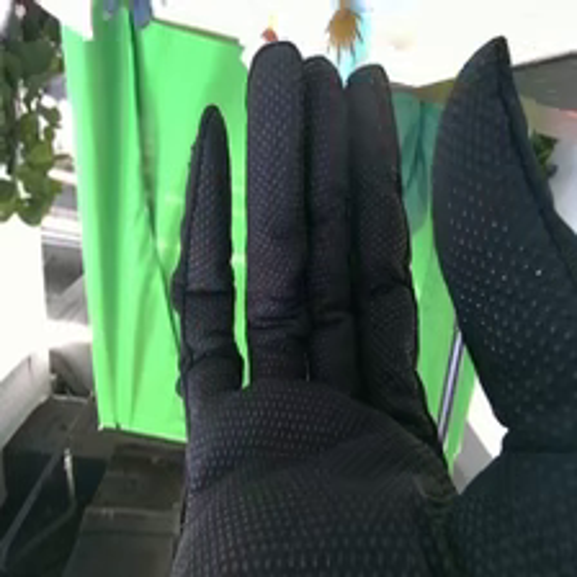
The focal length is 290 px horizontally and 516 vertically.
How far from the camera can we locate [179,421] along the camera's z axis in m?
1.010
